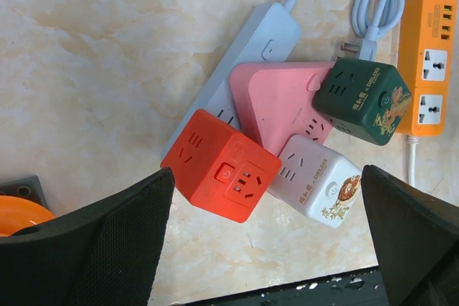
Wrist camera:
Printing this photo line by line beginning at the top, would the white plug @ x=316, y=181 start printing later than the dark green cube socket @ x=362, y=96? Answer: Yes
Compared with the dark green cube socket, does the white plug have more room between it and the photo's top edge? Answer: Yes
